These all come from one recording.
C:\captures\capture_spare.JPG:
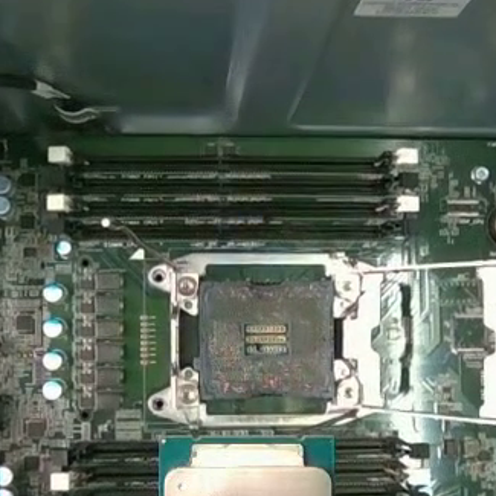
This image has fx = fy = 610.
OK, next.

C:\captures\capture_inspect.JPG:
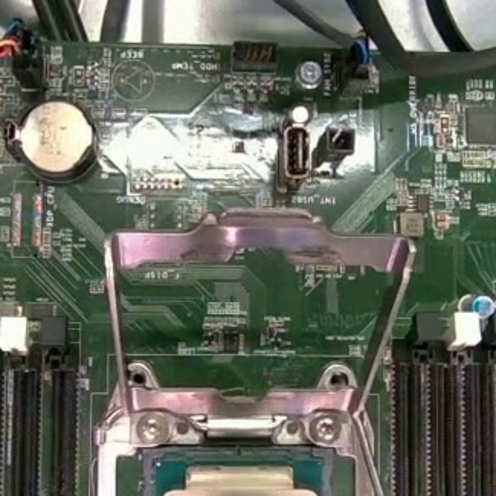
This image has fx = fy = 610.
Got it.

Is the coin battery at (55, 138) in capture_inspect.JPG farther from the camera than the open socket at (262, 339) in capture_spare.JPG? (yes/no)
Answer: no
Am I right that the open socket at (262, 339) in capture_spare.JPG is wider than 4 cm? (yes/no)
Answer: yes
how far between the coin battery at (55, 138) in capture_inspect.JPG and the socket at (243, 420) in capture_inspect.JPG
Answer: 9.2 cm
